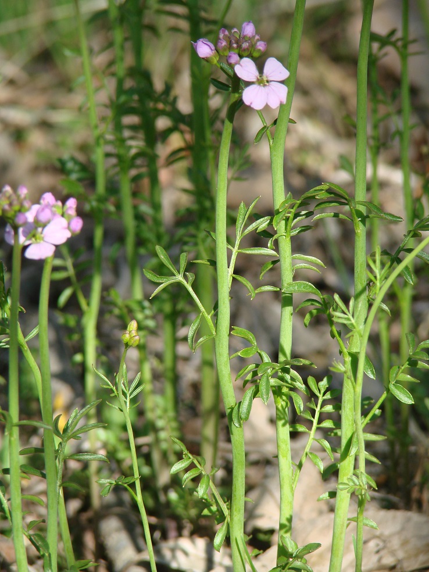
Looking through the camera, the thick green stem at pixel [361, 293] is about 25.1 cm away.
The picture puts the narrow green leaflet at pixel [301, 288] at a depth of 24.8 cm.
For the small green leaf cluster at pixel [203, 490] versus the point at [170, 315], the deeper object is the point at [170, 315].
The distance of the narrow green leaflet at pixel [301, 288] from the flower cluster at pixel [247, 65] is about 6.7 cm.
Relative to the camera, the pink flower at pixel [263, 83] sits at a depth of 23.4 cm.
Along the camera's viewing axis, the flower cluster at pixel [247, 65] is 23.0 cm out.
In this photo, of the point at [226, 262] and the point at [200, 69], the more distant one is the point at [200, 69].
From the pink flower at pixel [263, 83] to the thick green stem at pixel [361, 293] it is 7.0 cm.
